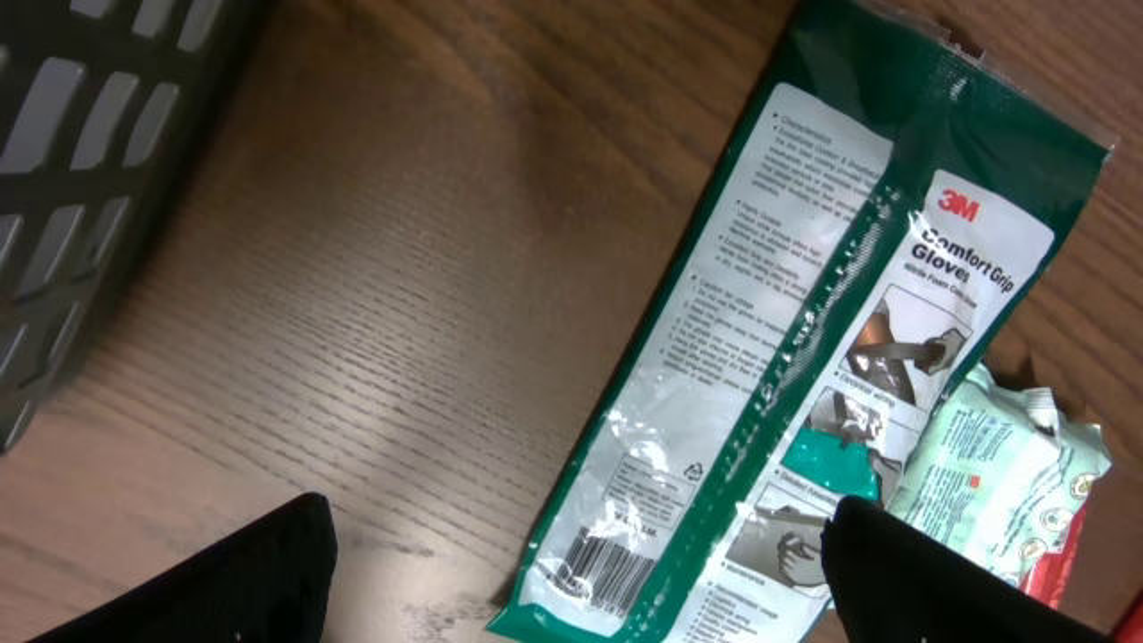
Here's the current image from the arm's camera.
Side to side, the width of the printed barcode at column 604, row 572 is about 3.6cm.
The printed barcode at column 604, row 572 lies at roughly 25.1cm from the camera.
